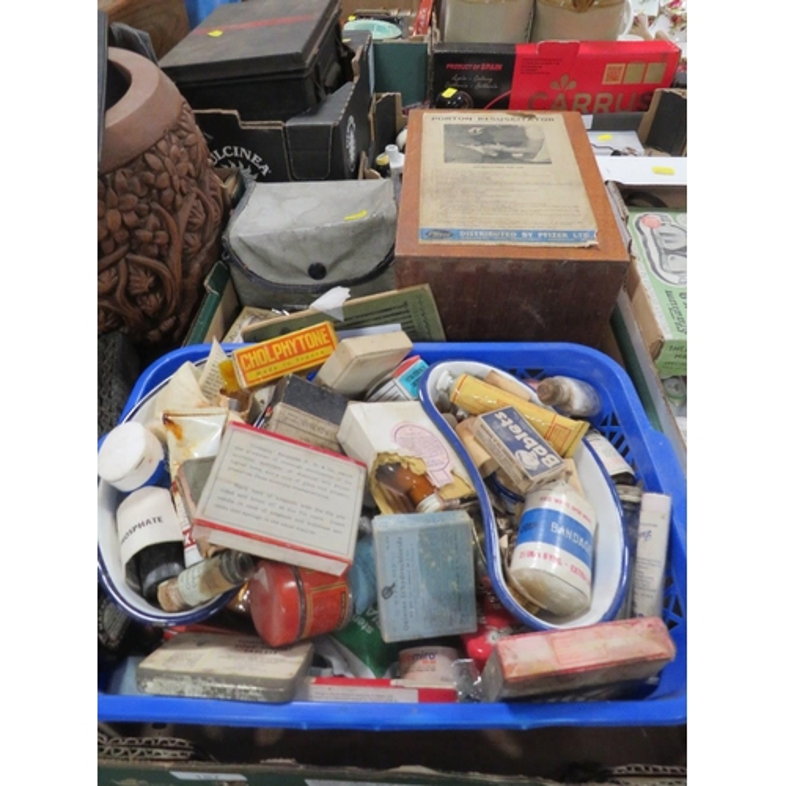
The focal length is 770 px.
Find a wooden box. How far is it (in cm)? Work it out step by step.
Pixel: (505, 211)
Edge pixels: (417, 110), (599, 343)
Size in the image = √((599 − 417)² + (343 − 110)²) = 296 px
True size ≈ 26.6 cm
Depth = focal length × true size ÷ size in the image = 770 × 26.6 ÷ 296 = 69.2 cm
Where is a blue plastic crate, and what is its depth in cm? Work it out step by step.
Pixel: (475, 716)
Edge pixels: (102, 720), (683, 475)
Size in the image = √((683 − 102)² + (720 − 475)²) = 631 px
True size ≈ 41.8 cm
Depth = focal length × true size ÷ size in the image = 770 × 41.8 ÷ 631 = 51.0 cm
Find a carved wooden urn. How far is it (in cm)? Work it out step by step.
Pixel: (154, 208)
Edge pixels: (148, 60), (154, 346)
Size in the image = √((154 − 148)² + (346 − 60)²) = 286 px
True size ≈ 26.3 cm
Depth = focal length × true size ÷ size in the image = 770 × 26.3 ÷ 286 = 70.8 cm
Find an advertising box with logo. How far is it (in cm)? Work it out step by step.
Pixel: (555, 73)
Edge pixels: (433, 73), (675, 73)
Size in the image = 675 − 433 = 242 px
True size ≈ 32.7 cm
Depth = focal length × true size ÷ size in the image = 770 × 32.7 ÷ 242 = 104.0 cm
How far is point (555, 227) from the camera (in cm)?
66.4
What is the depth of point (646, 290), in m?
0.734
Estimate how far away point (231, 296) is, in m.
0.830
